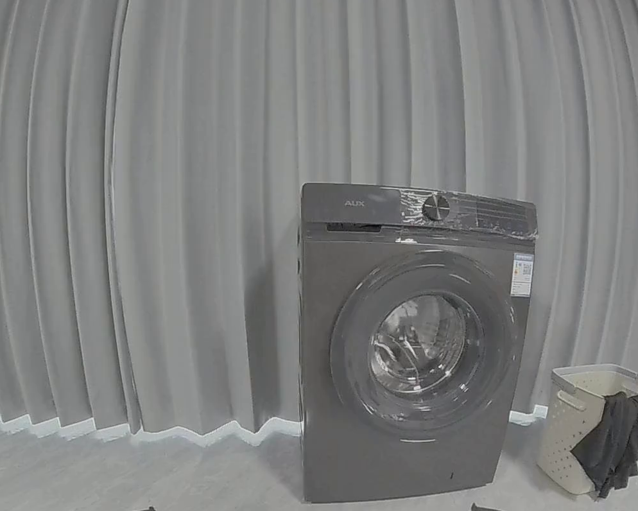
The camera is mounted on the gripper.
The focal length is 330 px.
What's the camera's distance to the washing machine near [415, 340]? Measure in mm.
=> 891 mm
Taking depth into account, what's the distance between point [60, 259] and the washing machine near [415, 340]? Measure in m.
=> 1.302 m
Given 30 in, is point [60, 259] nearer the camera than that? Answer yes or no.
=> no
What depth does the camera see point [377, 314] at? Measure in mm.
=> 747 mm
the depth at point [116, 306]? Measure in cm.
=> 107.7 cm
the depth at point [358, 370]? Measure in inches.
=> 29.2 in
